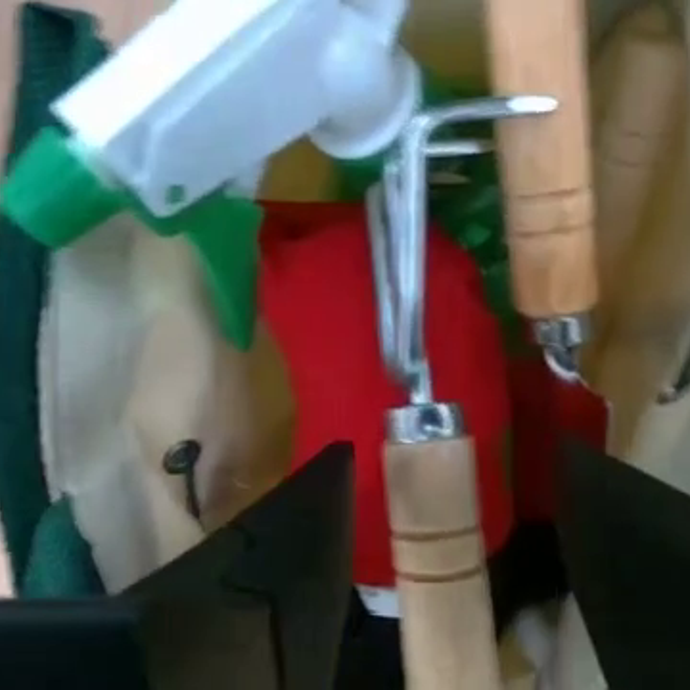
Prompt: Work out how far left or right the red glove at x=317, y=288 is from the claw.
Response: left: 2.6 centimetres

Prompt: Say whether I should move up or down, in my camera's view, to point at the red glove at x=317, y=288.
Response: up

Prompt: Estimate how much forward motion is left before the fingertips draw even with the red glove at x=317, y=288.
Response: 3.4 centimetres

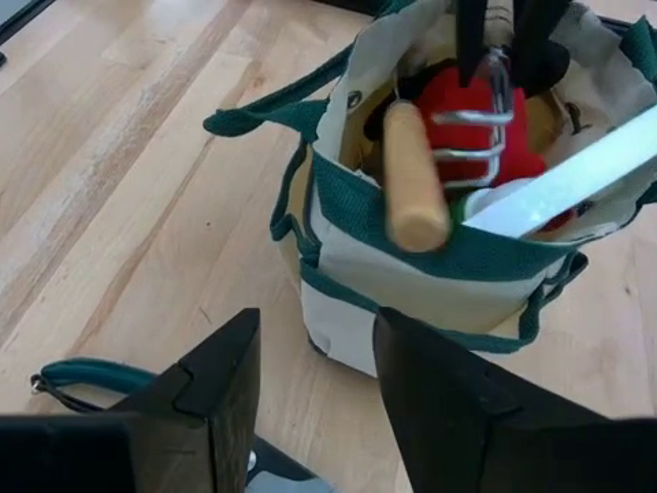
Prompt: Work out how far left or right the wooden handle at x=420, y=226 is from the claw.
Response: right: 3.6 centimetres

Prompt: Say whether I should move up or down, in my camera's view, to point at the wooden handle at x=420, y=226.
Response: up

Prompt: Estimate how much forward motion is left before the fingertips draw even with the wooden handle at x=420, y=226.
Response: 3.8 centimetres

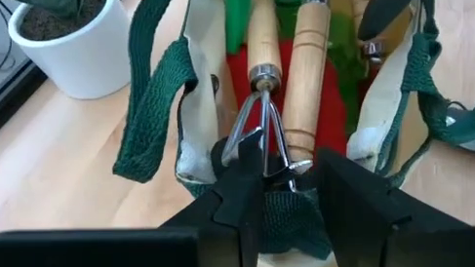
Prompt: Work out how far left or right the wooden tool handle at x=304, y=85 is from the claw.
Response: right: 0.9 centimetres

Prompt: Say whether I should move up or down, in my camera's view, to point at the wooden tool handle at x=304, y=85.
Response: up

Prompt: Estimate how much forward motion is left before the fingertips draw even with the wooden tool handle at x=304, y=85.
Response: 2.6 centimetres

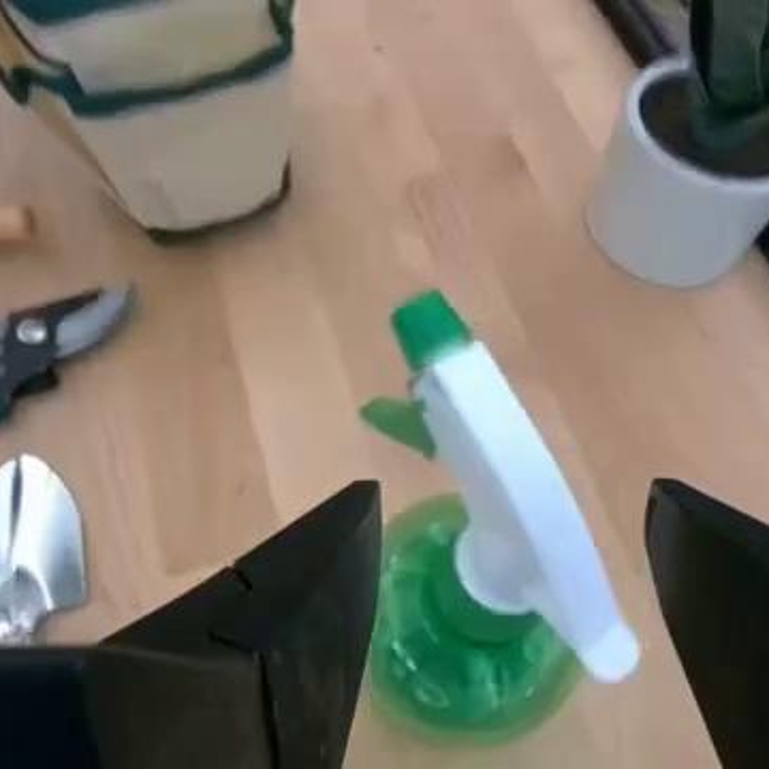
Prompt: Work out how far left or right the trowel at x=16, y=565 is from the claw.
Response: left: 17.6 centimetres

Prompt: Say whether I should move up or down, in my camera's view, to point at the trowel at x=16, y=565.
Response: down

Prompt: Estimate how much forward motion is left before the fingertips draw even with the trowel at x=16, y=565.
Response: 12.8 centimetres

